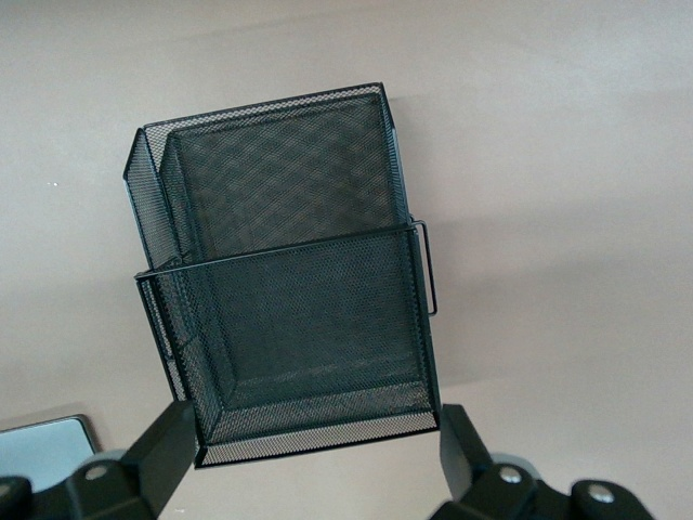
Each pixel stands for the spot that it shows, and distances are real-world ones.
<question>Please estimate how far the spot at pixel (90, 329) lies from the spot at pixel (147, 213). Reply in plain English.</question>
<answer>As the crow flies, the spot at pixel (90, 329) to the spot at pixel (147, 213) is 237 millimetres.</answer>
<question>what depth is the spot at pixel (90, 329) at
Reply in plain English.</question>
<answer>The distance between the lens and the spot at pixel (90, 329) is 532 millimetres.</answer>
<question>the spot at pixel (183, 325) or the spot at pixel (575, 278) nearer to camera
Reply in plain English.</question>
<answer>Weighing the spot at pixel (183, 325) against the spot at pixel (575, 278) for camera distance, the nearer is the spot at pixel (183, 325).</answer>
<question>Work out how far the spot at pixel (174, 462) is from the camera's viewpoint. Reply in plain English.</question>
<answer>The spot at pixel (174, 462) sits 132 millimetres from the camera.</answer>
